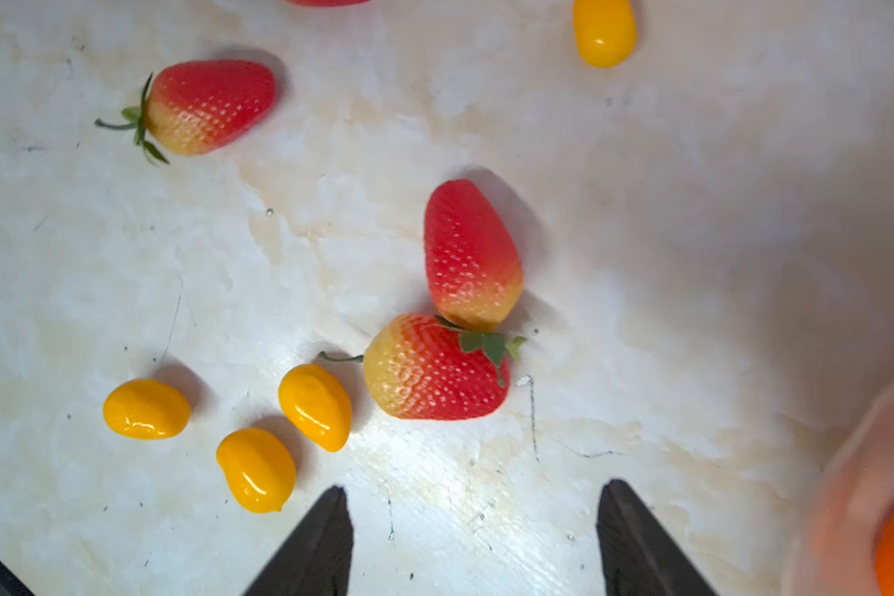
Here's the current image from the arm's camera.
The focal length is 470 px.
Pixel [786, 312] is 0.0 centimetres above the work surface.
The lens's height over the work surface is 21.0 centimetres.
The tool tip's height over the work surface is 11.5 centimetres.
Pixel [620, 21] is 1.9 centimetres above the work surface.
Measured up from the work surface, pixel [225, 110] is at 2.4 centimetres.
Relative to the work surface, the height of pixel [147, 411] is 2.2 centimetres.
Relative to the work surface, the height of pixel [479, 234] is 2.5 centimetres.
